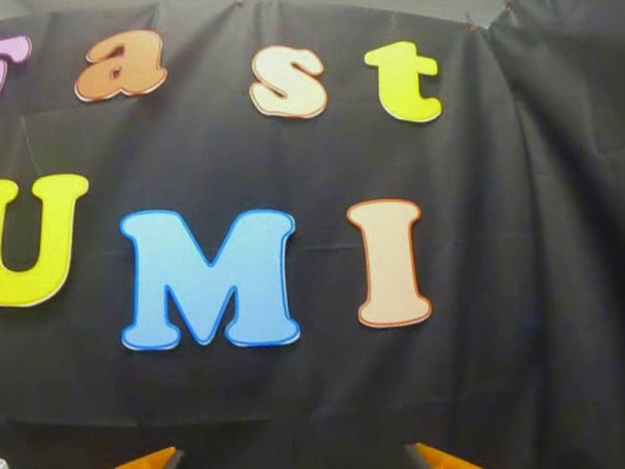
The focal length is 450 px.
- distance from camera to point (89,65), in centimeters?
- 89.6 cm
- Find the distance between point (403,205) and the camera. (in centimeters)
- 97.0 cm
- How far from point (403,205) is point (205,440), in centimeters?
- 69.4 cm
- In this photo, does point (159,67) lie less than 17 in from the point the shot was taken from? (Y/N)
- N
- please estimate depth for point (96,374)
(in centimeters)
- 75.7 cm
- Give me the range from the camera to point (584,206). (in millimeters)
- 822 mm
